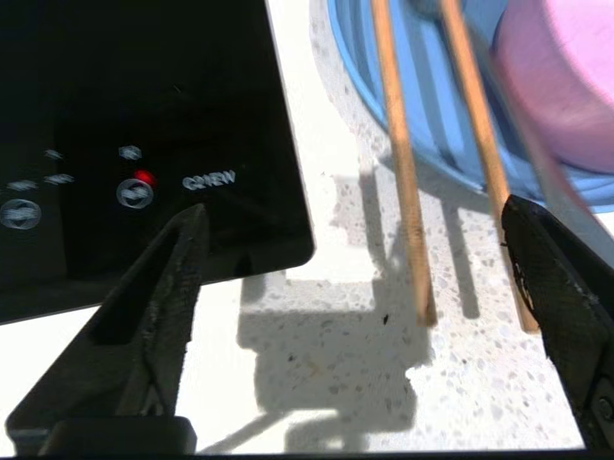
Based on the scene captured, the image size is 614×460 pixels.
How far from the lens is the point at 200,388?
0.568 ft

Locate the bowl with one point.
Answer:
(612, 82)

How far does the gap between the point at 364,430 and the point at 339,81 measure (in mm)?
162

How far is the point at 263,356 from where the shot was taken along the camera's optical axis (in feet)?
0.578

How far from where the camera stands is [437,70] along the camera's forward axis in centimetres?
19.1

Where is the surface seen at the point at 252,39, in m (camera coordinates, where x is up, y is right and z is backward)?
(0.094, -0.027, -0.205)

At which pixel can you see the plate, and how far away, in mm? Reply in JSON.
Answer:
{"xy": [426, 115], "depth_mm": 187}

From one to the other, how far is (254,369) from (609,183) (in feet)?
0.569

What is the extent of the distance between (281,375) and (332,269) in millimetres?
50

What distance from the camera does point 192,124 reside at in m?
0.191

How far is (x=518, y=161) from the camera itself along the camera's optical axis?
178mm

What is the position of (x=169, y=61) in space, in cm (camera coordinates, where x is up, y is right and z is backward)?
(8.1, -6.6, -20.1)

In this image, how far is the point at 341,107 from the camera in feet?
0.669

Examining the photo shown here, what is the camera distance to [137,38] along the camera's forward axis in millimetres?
205

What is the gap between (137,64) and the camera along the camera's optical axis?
200mm

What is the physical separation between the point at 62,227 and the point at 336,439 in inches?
5.73

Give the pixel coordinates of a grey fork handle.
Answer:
(561, 191)

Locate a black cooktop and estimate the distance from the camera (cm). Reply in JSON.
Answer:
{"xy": [94, 128], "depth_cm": 19.0}
